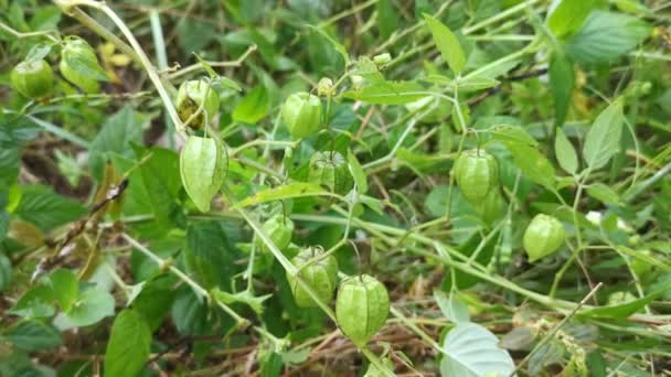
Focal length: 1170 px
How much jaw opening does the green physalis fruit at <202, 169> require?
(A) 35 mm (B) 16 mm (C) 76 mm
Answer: B
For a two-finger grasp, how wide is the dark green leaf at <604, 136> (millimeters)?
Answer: 14 mm.
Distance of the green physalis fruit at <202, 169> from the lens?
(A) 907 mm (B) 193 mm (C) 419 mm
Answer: C
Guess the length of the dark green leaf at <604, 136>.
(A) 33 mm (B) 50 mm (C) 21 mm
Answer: A
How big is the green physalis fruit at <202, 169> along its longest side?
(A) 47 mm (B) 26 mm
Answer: B
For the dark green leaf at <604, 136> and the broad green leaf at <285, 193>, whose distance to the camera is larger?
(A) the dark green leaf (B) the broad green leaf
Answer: A
